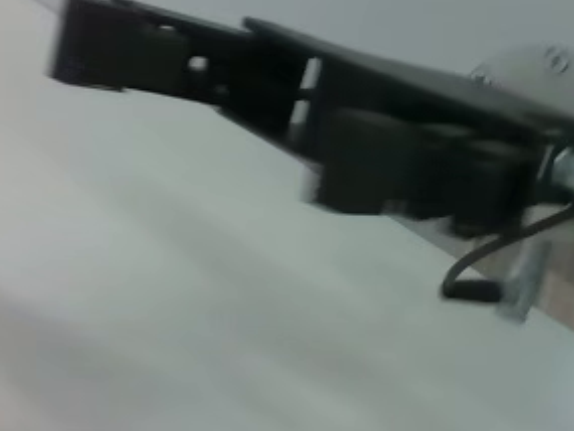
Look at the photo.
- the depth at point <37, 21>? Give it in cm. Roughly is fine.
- ~84 cm.
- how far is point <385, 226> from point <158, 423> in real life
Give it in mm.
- ~372 mm.
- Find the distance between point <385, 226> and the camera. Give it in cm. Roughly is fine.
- ~82 cm.
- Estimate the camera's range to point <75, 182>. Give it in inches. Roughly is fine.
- ~25 in.
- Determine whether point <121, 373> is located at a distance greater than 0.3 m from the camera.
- Yes.
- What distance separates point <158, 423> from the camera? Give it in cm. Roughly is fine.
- ~48 cm.
